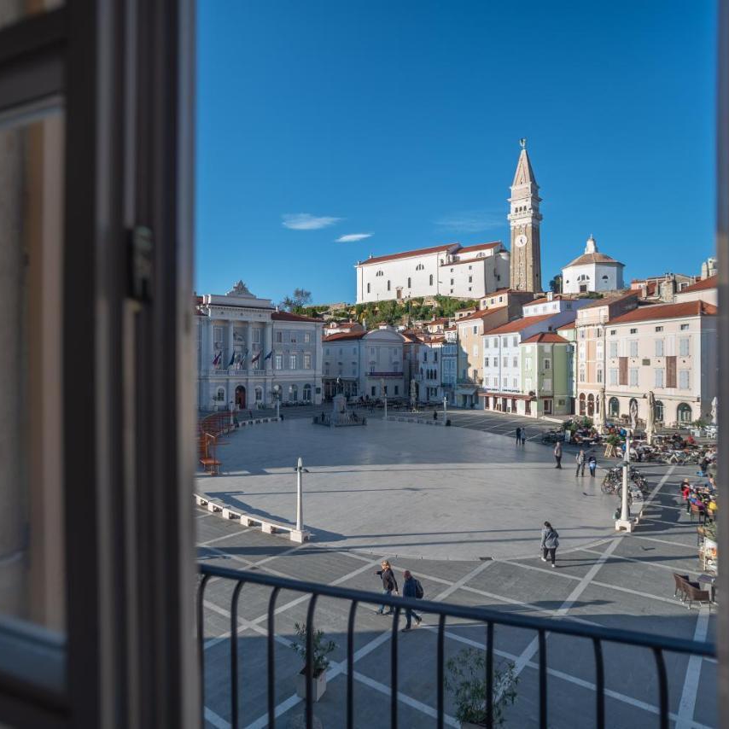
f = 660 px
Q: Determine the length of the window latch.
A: 7.6 centimeters
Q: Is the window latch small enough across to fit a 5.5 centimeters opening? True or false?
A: True
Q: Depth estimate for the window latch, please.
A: 66.7 centimeters
